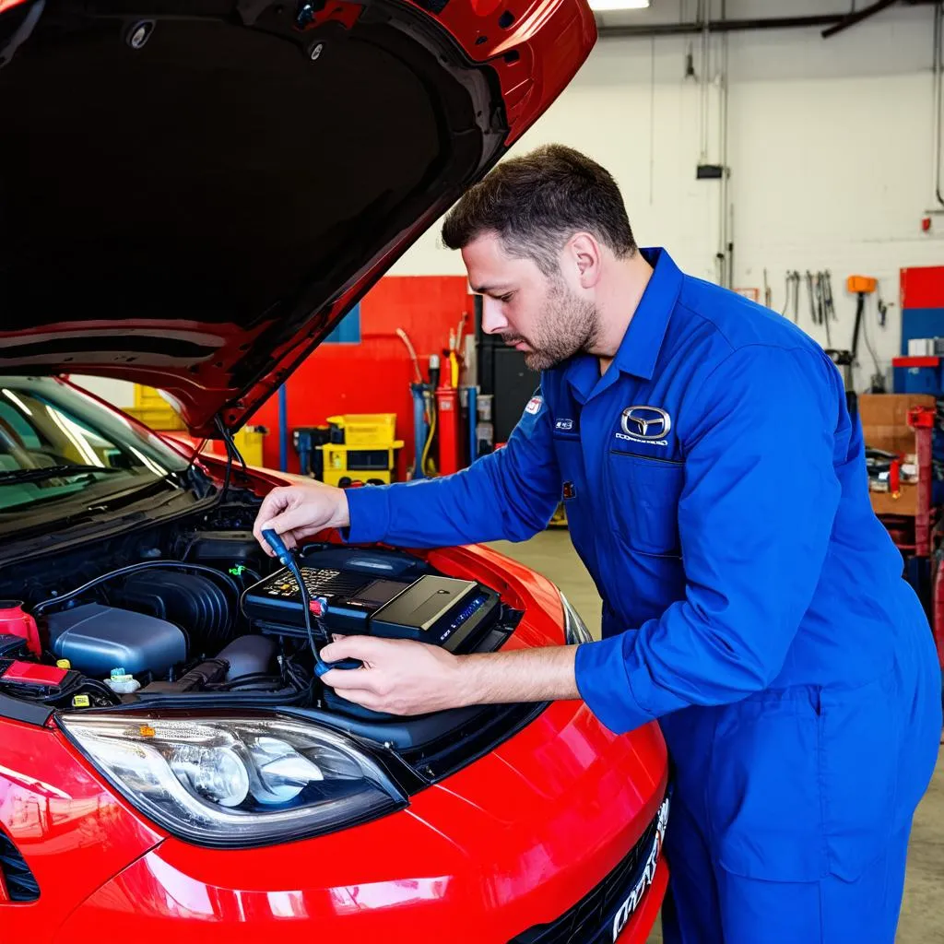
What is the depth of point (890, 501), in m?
3.697
